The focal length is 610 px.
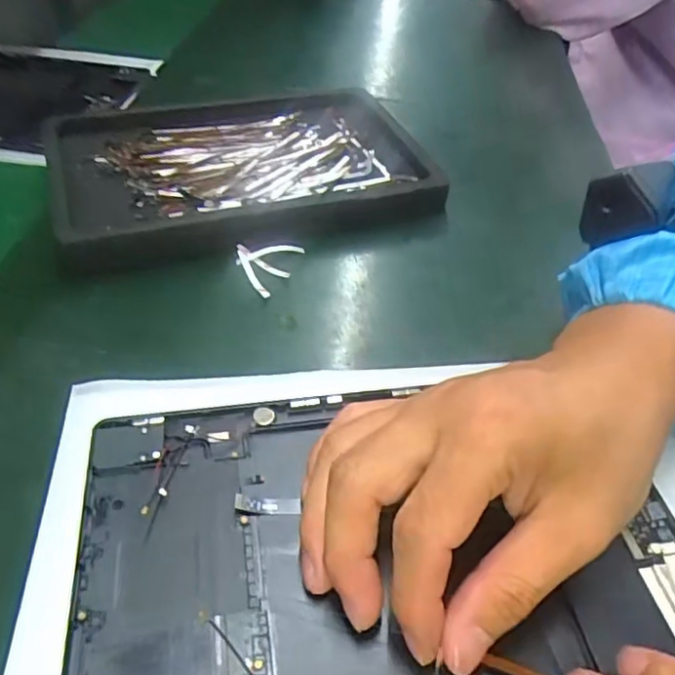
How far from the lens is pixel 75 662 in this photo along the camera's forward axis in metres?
0.205

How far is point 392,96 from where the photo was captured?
1.748 feet

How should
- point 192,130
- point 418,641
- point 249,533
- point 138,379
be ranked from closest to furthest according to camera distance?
point 418,641, point 249,533, point 138,379, point 192,130

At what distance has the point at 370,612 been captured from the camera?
20.8cm

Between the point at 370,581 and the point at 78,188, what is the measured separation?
0.968 ft

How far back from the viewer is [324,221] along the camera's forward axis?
376mm

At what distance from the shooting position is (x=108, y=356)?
0.303 m

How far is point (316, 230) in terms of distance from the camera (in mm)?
376

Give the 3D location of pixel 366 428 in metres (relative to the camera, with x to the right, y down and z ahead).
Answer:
(0.011, 0.034, 0.226)

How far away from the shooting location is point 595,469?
0.669ft

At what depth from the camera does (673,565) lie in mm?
243

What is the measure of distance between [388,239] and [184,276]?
5.19 inches

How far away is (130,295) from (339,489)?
183 mm

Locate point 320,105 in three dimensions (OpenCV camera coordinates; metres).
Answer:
(-0.013, -0.182, 0.479)

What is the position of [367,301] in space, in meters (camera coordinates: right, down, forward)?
(0.017, -0.020, 0.346)

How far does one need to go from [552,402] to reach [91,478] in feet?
0.608

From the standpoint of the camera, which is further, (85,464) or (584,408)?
(85,464)

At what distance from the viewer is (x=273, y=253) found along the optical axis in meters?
0.363

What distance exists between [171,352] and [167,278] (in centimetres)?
5.6

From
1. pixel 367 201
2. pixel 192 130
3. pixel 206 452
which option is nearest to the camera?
pixel 206 452

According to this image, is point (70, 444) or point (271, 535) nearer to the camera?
point (271, 535)

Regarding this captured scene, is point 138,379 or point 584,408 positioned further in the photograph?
point 138,379

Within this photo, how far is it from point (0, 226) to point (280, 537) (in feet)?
0.972
